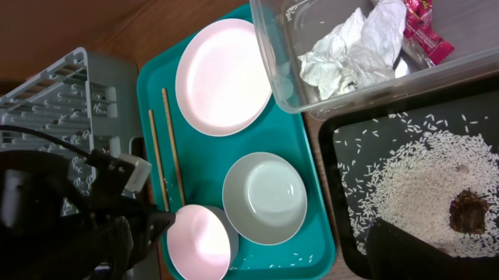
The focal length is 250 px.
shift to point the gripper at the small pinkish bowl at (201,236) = left by 8 cm / down by 25 cm
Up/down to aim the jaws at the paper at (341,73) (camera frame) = up
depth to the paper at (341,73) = 31 cm
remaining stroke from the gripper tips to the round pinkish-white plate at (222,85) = 34 cm
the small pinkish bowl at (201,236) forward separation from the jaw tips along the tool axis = 24 cm
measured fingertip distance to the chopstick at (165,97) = 42 cm
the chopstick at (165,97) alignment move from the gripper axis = left by 16 cm / down by 6 cm
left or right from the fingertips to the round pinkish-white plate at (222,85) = left
